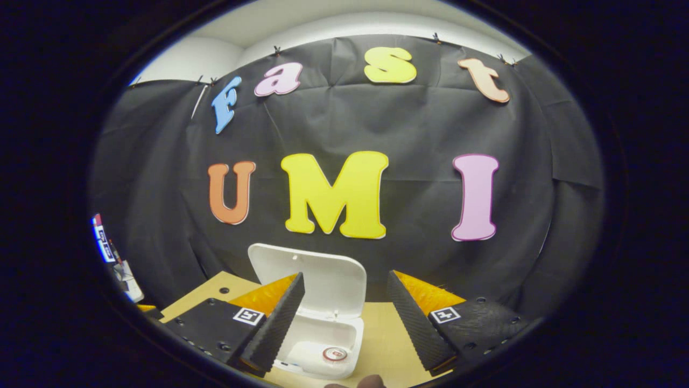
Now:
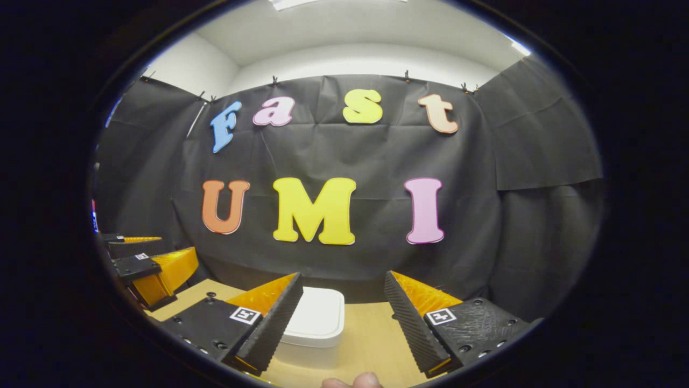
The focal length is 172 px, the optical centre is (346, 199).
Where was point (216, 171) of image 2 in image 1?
[220, 153]
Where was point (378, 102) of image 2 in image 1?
[408, 60]
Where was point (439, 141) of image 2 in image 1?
[491, 110]
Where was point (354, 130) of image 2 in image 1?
[382, 91]
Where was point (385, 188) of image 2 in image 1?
[428, 165]
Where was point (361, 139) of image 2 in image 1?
[391, 102]
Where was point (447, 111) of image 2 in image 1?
[493, 77]
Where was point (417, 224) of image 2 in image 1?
[466, 215]
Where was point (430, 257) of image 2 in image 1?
[471, 255]
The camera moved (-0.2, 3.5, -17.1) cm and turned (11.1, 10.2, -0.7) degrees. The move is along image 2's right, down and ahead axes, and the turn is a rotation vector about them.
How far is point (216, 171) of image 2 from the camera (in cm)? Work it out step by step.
Same point in image 1: (220, 153)
Lens distortion: too large to triangulate
Estimated depth ~ 71.9 cm
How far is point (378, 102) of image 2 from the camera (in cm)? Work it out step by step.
Same point in image 1: (408, 60)
Lens distortion: too large to triangulate
Estimated depth ~ 71.7 cm
